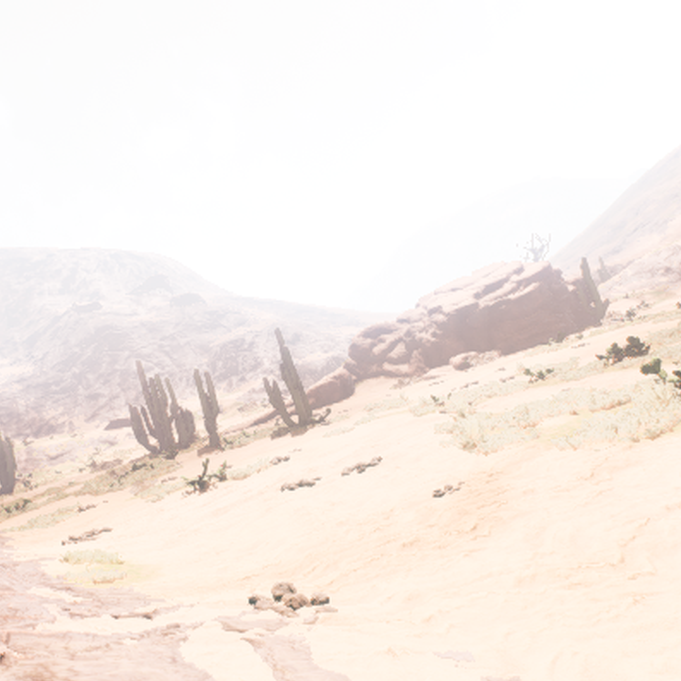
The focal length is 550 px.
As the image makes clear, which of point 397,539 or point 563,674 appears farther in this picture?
point 397,539

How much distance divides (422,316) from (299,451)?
65.3 feet

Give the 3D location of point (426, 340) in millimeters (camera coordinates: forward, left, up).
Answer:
(29602, -4277, -92)

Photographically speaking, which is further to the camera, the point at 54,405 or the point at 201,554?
the point at 54,405

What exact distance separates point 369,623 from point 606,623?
116 cm

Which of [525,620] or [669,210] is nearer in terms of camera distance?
[525,620]

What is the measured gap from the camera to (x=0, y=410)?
57.4 meters

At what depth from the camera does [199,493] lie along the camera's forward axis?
11.3 meters

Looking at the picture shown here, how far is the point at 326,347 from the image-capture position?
6680cm

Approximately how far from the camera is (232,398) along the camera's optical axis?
161ft

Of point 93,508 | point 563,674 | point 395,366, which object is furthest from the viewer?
point 395,366

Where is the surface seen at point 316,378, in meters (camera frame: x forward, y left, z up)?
(60.58, 2.97, -4.32)

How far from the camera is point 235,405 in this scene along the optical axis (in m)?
44.9

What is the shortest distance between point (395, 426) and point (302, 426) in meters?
7.49

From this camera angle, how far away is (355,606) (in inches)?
134

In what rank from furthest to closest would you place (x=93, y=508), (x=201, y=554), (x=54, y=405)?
(x=54, y=405), (x=93, y=508), (x=201, y=554)

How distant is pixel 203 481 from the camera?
38.3 feet

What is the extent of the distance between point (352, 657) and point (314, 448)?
11169mm

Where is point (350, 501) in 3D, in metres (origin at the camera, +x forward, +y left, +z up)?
(6.99, -0.09, -2.07)

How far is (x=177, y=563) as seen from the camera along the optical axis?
236 inches

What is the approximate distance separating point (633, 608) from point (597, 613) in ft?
0.56

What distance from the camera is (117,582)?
201 inches

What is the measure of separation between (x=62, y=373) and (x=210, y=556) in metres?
67.5
